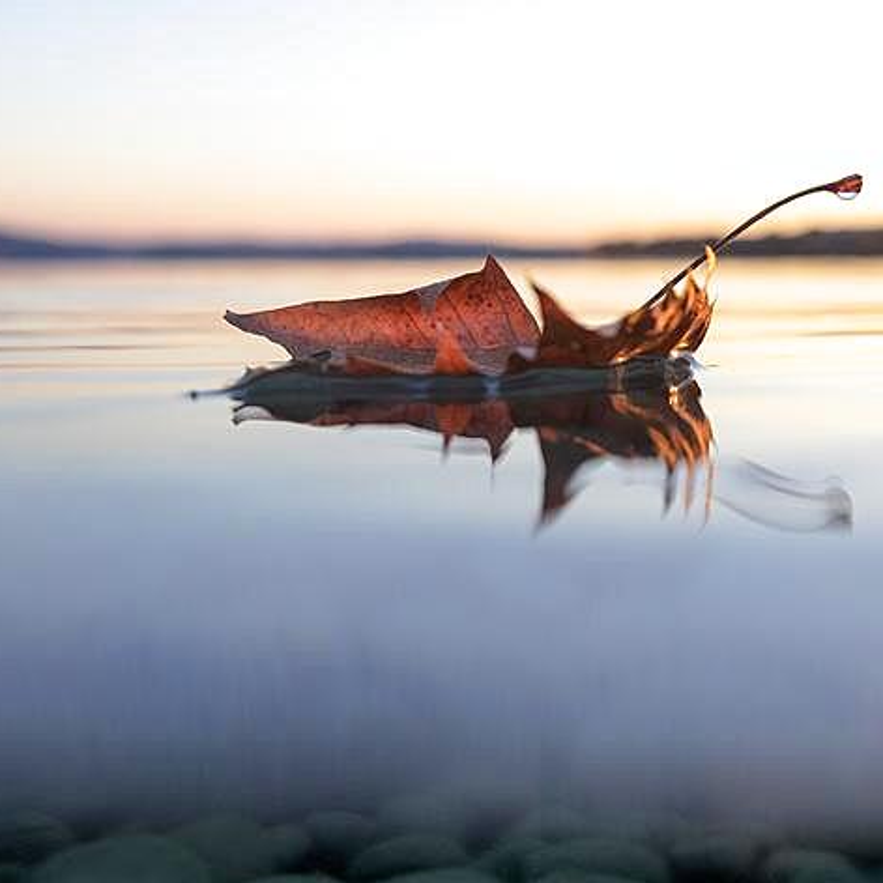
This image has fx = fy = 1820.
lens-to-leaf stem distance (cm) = 48.4
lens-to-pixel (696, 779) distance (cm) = 28.6
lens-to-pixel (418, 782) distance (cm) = 28.2
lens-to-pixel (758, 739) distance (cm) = 28.7
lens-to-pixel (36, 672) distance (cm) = 29.3
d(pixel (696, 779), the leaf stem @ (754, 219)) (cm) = 23.9
